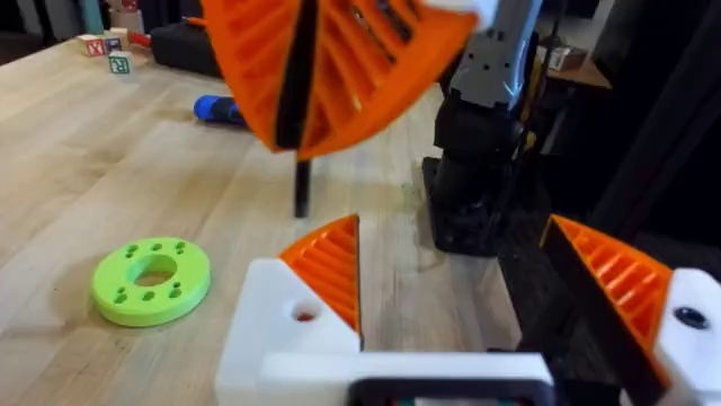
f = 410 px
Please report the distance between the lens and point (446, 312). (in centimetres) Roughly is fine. 37 centimetres
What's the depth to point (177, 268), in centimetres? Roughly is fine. 34 centimetres
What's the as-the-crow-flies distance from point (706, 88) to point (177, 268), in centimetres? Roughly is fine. 36 centimetres
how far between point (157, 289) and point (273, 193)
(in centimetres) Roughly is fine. 19 centimetres
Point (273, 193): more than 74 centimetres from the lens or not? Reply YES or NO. NO
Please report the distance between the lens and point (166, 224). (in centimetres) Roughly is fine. 41 centimetres
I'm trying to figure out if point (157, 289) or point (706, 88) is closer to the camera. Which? point (706, 88)
